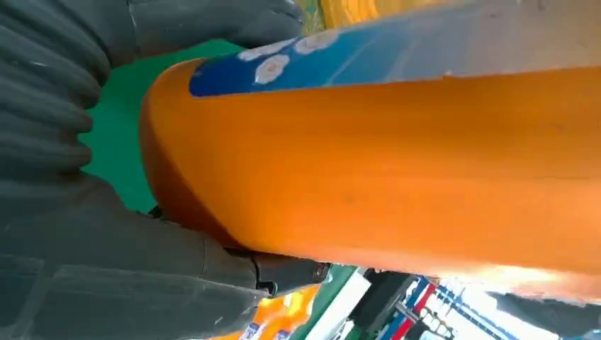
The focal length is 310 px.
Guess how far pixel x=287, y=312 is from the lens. about 46.2 centimetres
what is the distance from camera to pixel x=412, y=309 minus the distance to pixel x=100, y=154 about 206.9 centimetres
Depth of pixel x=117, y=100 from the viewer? about 21.3 centimetres
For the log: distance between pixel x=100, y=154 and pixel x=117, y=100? about 4.2 centimetres
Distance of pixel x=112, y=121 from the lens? about 21.7 centimetres
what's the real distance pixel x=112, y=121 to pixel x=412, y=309 about 252.9 centimetres
